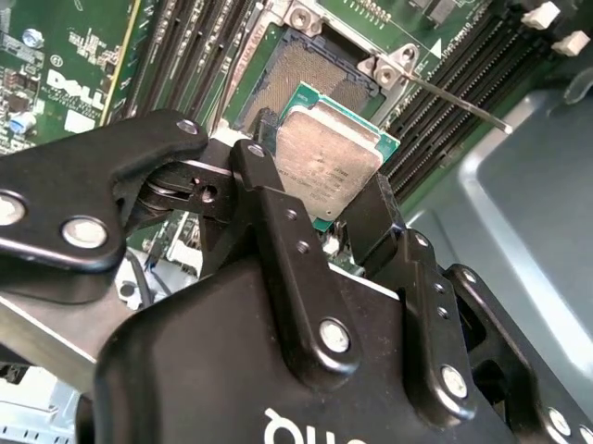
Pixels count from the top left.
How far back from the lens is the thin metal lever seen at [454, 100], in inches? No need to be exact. 5
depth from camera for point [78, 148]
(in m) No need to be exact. 0.08
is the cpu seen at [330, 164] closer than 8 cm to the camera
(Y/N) N
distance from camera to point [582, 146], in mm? 153
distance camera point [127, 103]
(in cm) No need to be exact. 18
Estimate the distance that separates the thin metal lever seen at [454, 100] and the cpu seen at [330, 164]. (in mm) 52
